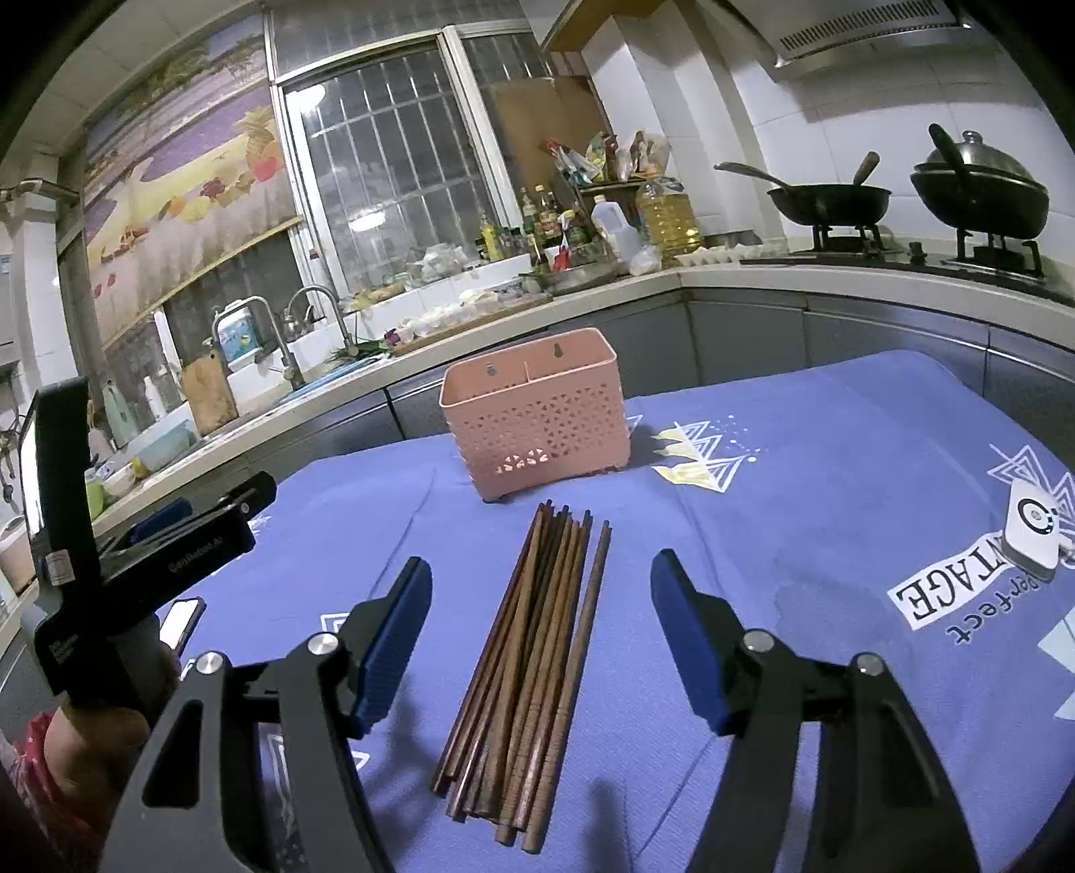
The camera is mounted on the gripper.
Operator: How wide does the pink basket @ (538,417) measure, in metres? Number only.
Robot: 0.158
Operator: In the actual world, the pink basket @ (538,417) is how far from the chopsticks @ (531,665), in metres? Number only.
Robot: 0.215
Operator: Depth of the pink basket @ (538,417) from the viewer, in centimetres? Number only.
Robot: 36.7
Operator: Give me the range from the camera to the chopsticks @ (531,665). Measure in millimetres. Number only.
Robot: 221
